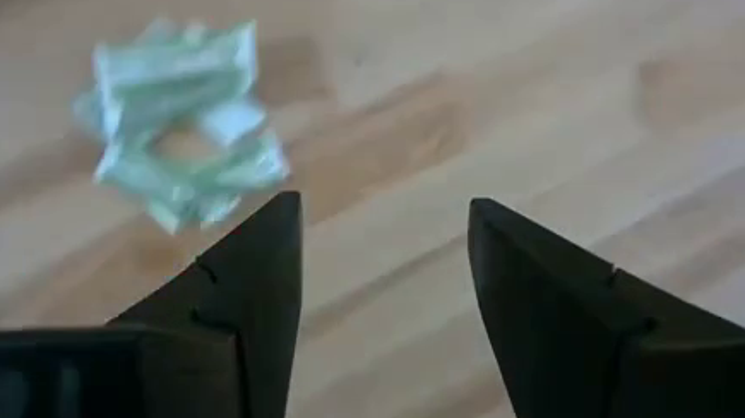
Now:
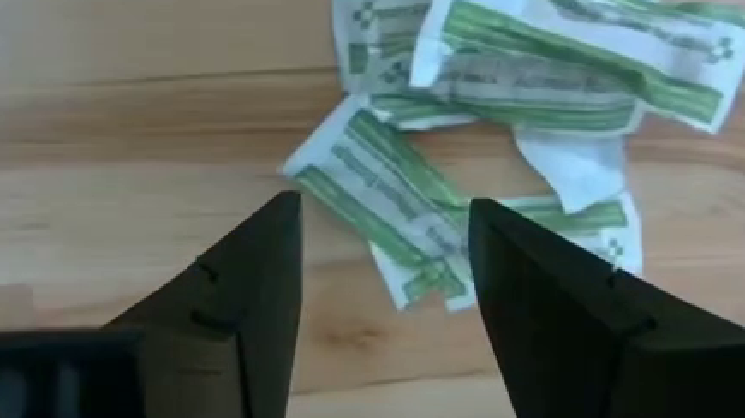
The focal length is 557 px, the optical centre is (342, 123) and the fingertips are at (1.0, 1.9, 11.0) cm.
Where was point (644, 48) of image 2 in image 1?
[205, 63]
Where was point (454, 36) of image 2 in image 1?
[120, 98]
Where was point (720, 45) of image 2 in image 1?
[234, 49]
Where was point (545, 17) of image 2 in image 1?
[155, 71]
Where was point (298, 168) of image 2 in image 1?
[100, 180]
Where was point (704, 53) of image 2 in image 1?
[231, 52]
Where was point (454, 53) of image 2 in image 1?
[124, 105]
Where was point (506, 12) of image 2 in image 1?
[139, 77]
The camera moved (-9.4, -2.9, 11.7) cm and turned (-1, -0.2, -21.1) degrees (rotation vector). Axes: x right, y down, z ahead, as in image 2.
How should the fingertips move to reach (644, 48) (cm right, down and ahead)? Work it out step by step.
In image 1: (205, 63)
Lens distortion: small
Corrected for the turn = (205, 63) rotated by (1, 0.2, 21.1) degrees = (239, 8)
Parallax in x = 239 - 644 = -405 px
Pixels from centre = 239 - 342 = -103 px
Depth = (focal length * move right - pixels from centre * move ahead) / parallax = (557 * (-9.4) - (-103) * 11.7) / (-405) = (-5235.8 - (-1205.1)) / (-405) = -4030.7 / (-405) = 10.0 cm
Right of the camera = (x - centre x) * depth / focal length = (644 - 342) * 10.0 / 557 = 5.4 cm
Down from the camera = (y - centre y) * depth / focal length = (48 - 123) * 10.0 / 557 = -1.3 cm
Offset = (right, down, depth) - fingertips = (5.4, -1.3, 10.0) - (1.0, 1.9, 11.0) = (4.4, -3.2, -1.0) cm
Between the fingers? no
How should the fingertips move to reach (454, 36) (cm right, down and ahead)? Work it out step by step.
In image 1: (120, 98)
Lens distortion: small
Corrected for the turn = (120, 98) rotated by (1, 0.2, 21.1) degrees = (147, 11)
Parallax in x = 147 - 454 = -307 px
Pixels from centre = 147 - 342 = -195 px
Depth = (focal length * move right - pixels from centre * move ahead) / parallax = (557 * (-9.4) - (-195) * 11.7) / (-307) = (-5235.8 - (-2281.5)) / (-307) = -2954.3 / (-307) = 9.6 cm
Right of the camera = (x - centre x) * depth / focal length = (454 - 342) * 9.6 / 557 = 1.9 cm
Down from the camera = (y - centre y) * depth / focal length = (36 - 123) * 9.6 / 557 = -1.5 cm
Offset = (right, down, depth) - fingertips = (1.9, -1.5, 9.6) - (1.0, 1.9, 11.0) = (0.9, -3.4, -1.4) cm
Between the fingers? no
